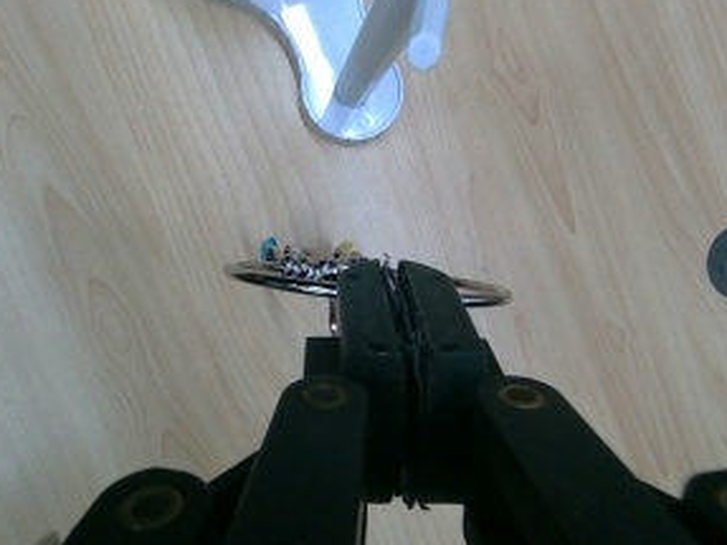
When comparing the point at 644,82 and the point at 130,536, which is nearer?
the point at 130,536

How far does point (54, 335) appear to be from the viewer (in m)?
0.30

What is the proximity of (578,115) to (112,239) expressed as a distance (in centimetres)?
28.7

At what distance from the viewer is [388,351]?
0.262ft

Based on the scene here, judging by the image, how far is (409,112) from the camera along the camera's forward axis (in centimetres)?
32.6

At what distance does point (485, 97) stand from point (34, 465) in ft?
1.10

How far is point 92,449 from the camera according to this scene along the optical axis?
1.003 feet

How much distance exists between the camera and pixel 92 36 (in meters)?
0.29

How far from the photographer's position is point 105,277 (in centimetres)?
30.1

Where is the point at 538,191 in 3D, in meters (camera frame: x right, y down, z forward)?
(0.107, -0.050, 0.343)

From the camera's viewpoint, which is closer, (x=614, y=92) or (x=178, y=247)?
(x=178, y=247)

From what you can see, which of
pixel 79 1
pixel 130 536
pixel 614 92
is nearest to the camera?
pixel 130 536

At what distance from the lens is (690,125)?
1.173ft

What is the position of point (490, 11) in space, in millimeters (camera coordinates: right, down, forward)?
(75, -156, 331)

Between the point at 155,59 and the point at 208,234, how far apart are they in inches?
3.98

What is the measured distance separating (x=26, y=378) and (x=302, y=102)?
0.22 meters

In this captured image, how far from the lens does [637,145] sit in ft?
1.16

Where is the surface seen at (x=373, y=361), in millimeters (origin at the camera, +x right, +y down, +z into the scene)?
(1, 13, 78)

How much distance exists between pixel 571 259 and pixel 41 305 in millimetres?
313

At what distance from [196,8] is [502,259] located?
23.0 centimetres

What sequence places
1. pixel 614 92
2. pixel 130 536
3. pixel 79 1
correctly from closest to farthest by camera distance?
pixel 130 536
pixel 79 1
pixel 614 92

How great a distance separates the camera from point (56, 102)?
0.29 m

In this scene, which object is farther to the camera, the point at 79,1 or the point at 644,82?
the point at 644,82
